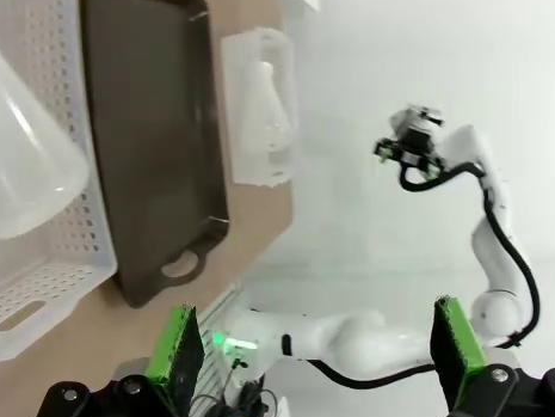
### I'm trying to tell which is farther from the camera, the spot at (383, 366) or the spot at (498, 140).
spot at (498, 140)

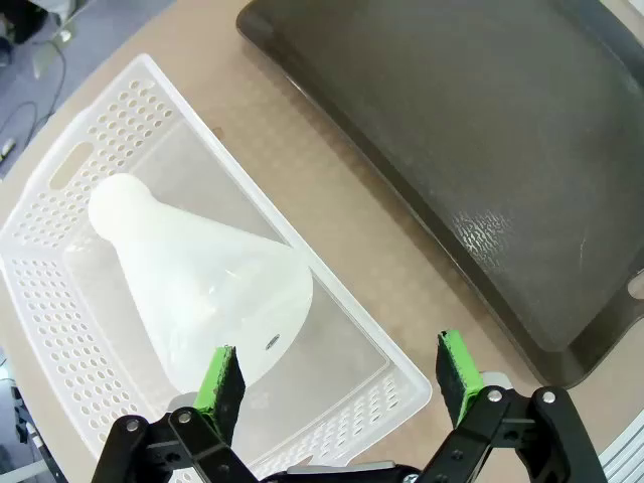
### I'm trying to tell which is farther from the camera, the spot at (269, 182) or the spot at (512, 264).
spot at (269, 182)

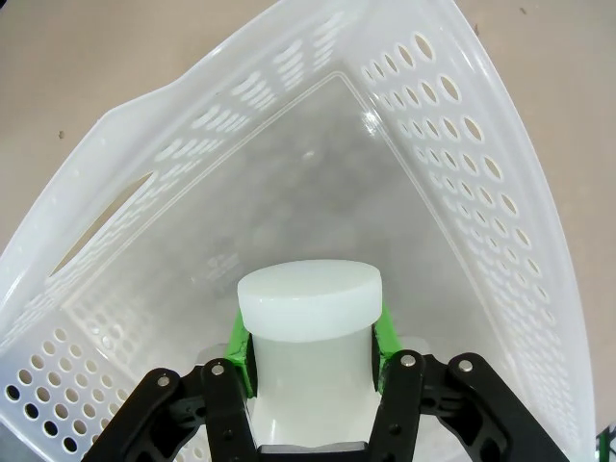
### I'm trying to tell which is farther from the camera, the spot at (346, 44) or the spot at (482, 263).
spot at (482, 263)

